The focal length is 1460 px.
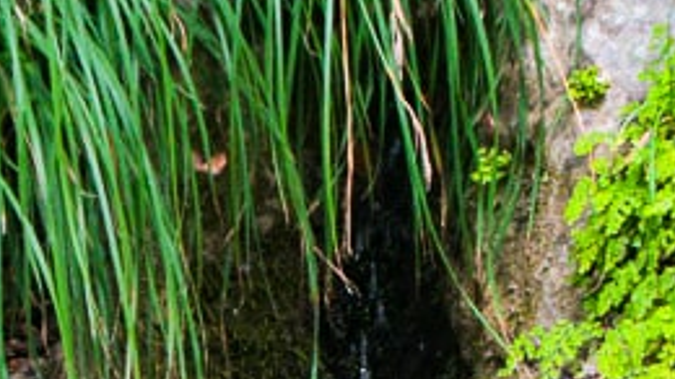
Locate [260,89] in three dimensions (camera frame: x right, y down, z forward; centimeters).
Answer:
(-14, -18, 270)

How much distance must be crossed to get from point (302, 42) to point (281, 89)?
5.4 inches

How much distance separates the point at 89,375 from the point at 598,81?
1.09m

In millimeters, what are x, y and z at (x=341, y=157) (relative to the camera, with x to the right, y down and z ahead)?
(7, -65, 2958)

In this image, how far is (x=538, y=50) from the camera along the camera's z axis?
2720 millimetres

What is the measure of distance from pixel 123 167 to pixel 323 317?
1.03m

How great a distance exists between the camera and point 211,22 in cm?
282

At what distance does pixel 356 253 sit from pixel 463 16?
0.70 m

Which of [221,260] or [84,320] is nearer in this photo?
[84,320]

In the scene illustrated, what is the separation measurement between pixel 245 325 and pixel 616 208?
958mm

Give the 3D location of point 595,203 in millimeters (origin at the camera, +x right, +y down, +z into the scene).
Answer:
(430, 26, 2506)

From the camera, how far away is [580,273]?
259 centimetres

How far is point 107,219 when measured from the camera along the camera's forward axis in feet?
7.55

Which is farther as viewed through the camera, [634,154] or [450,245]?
[450,245]

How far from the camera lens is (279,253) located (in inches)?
125

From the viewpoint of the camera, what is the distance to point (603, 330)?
8.07 ft

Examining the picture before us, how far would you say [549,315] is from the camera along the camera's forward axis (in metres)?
2.70

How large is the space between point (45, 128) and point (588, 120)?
3.29ft

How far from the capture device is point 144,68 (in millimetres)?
2689

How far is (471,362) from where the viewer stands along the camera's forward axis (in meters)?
2.95
